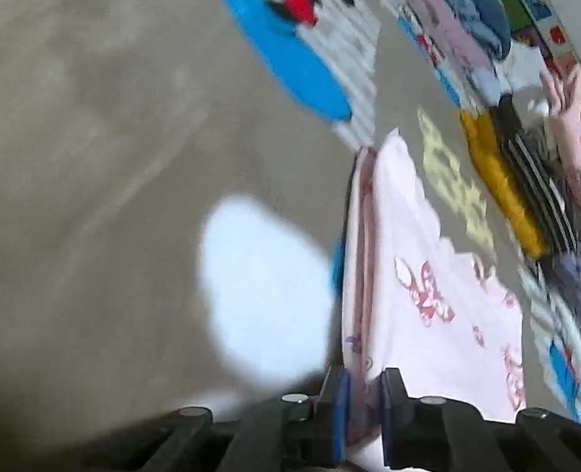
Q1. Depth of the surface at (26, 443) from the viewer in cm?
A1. 8.4

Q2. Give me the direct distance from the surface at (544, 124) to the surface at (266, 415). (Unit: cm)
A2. 53.2

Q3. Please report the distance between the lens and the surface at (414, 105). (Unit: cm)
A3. 45.5

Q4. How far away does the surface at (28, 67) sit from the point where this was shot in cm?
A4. 11.8

